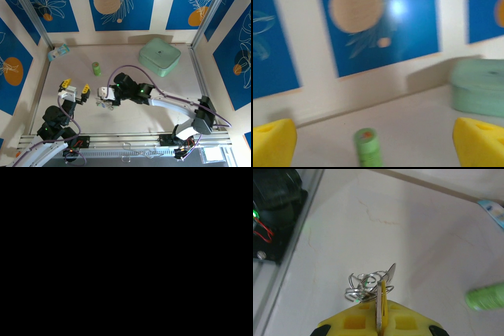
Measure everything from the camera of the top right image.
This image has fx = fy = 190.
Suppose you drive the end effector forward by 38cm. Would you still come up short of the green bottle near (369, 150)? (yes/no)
No
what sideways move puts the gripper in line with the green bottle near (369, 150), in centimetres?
Left by 0.6cm
